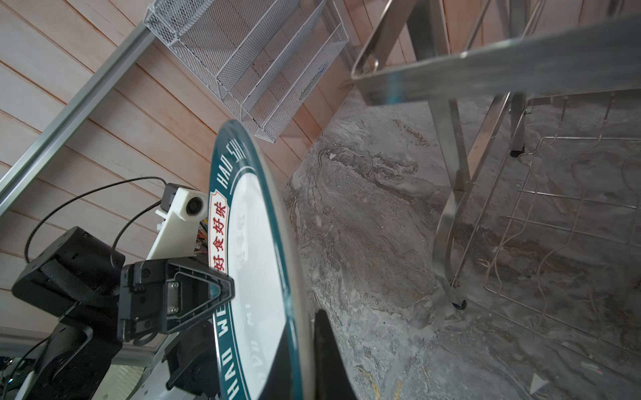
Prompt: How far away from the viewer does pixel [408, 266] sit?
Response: 34.5 cm

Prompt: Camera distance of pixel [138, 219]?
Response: 53.9 cm

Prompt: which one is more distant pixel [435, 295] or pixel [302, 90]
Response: pixel [302, 90]

